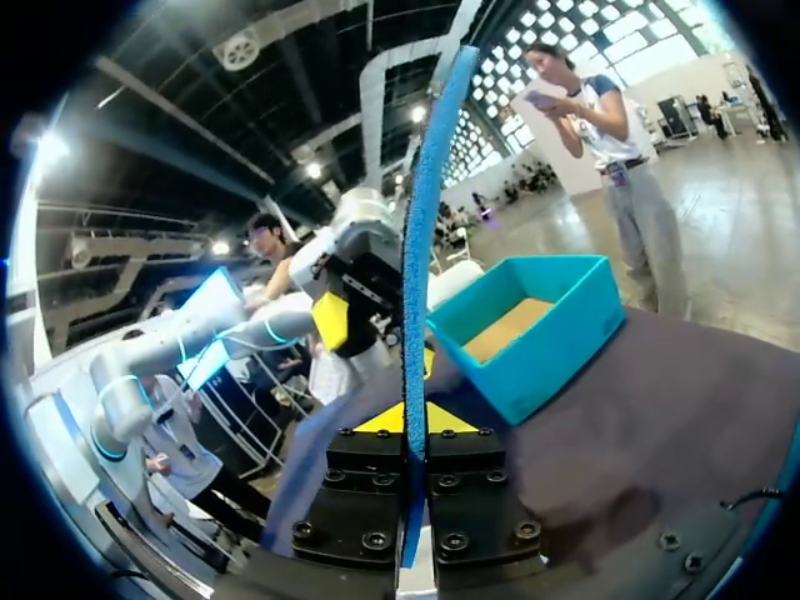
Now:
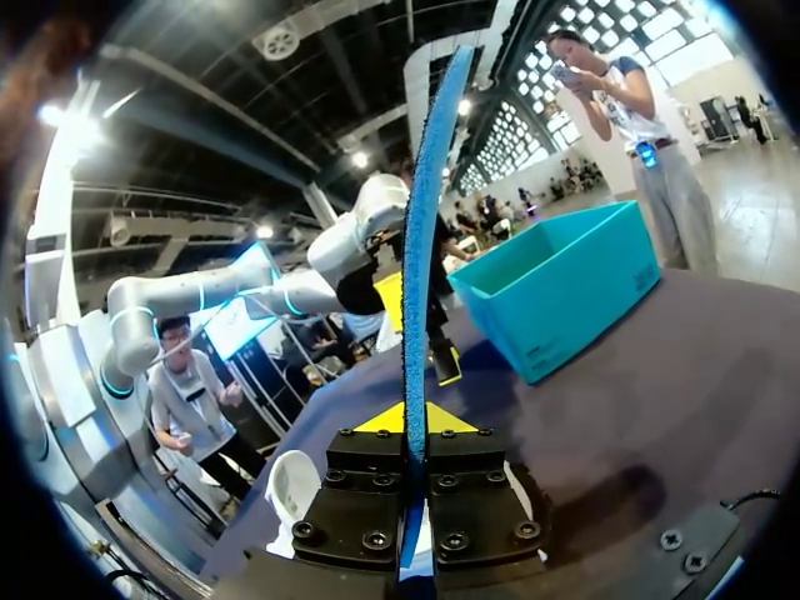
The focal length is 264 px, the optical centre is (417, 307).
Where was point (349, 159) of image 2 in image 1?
[303, 170]
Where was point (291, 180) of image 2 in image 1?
[246, 194]
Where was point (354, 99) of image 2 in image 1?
[310, 109]
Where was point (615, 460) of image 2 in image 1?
[590, 486]
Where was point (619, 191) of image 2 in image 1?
[575, 192]
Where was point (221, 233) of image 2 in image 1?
[178, 250]
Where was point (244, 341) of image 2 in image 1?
[213, 371]
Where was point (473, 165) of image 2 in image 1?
hidden
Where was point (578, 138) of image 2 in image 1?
[531, 140]
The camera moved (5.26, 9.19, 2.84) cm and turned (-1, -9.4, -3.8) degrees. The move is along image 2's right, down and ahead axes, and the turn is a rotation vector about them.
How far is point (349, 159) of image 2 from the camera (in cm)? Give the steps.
Same point in image 1: (303, 170)
Lens distortion: too large to triangulate
Estimated depth: about 610.3 cm
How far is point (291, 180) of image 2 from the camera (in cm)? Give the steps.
Same point in image 1: (246, 194)
Lens distortion: too large to triangulate
Estimated depth: about 538.5 cm
